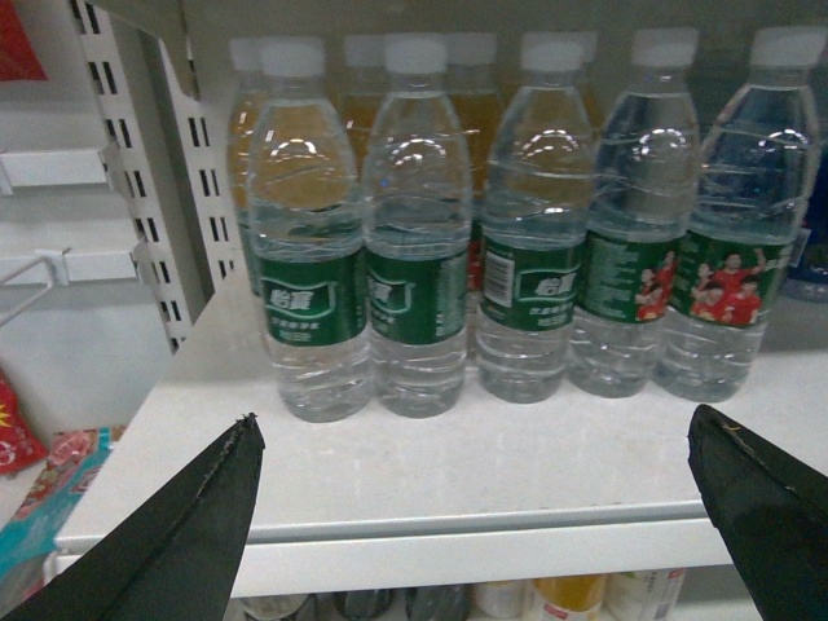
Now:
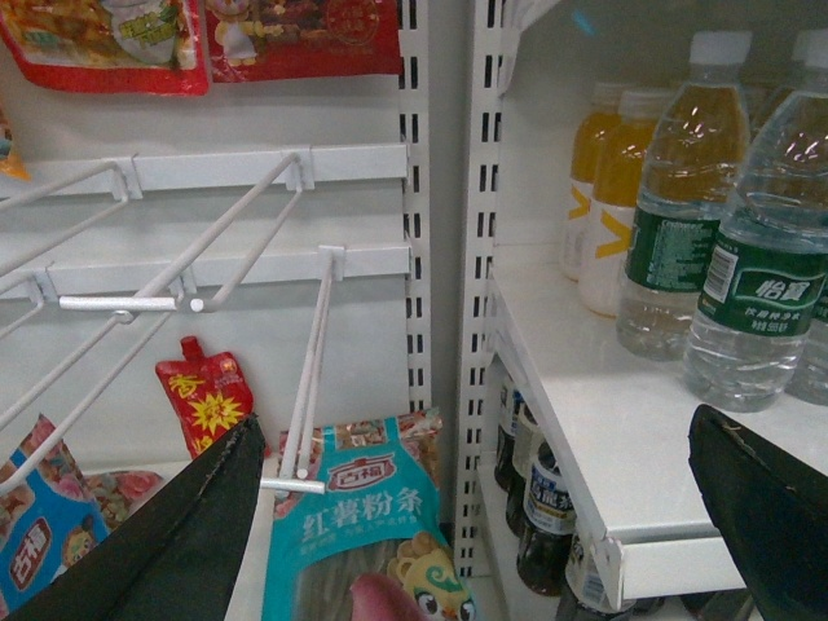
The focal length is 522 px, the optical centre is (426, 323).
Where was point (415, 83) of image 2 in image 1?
[114, 88]
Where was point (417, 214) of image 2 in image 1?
[150, 218]
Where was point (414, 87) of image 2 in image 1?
[114, 92]
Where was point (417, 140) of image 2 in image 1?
[130, 145]
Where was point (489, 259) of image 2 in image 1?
[231, 263]
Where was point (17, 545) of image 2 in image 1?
out of view
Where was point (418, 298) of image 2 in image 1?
[173, 301]
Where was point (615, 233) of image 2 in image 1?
hidden
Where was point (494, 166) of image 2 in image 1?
[212, 170]
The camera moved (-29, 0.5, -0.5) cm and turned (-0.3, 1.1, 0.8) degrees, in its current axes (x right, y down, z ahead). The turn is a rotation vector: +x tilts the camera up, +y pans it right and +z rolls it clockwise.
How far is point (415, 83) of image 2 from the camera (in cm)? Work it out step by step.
In image 1: (114, 88)
Lens distortion: small
Without the rotation = (114, 88) rotated by (0.3, -1.1, -0.8) degrees = (96, 86)
Shift in x = 96 - 415 = -319 px
Pixels from centre = 96 - 426 = -330 px
Depth = (focal length · move right - pixels from centre · move ahead) / shift = (522 · (-29) - (-330) · (-0.5)) / (-319) = (-15138 - 165) / (-319) = -15303 / (-319) = 48.0 cm
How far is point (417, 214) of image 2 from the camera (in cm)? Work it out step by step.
In image 1: (150, 218)
Lens distortion: small
Without the rotation = (150, 218) rotated by (0.3, -1.1, -0.8) degrees = (135, 218)
Shift in x = 135 - 417 = -282 px
Pixels from centre = 135 - 426 = -291 px
Depth = (focal length · move right - pixels from centre · move ahead) / shift = (522 · (-29) - (-291) · (-0.5)) / (-282) = (-15138 - 145.5) / (-282) = -15283.5 / (-282) = 54.2 cm
